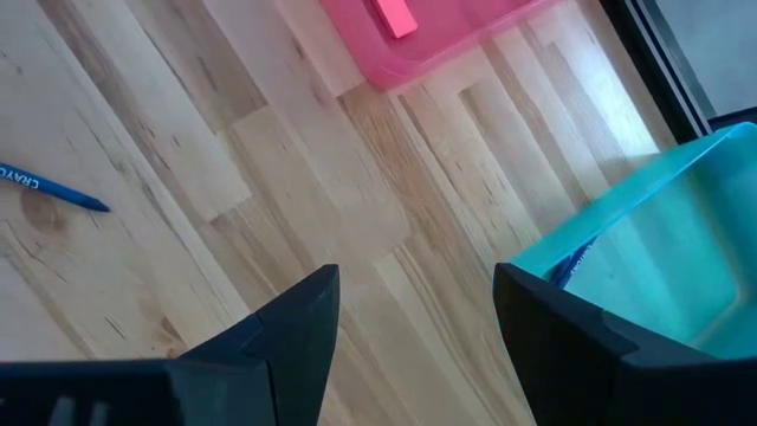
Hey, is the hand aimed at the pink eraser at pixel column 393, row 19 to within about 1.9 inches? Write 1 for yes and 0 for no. 0
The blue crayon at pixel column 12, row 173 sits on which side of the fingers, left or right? Left, that's it.
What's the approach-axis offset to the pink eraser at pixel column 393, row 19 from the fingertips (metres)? Something like 0.235 metres.
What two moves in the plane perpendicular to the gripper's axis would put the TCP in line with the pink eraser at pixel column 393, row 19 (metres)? Move 0.006 metres to the left and 0.093 metres up.
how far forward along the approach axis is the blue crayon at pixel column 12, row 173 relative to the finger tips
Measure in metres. 0.123 metres from the fingertips.
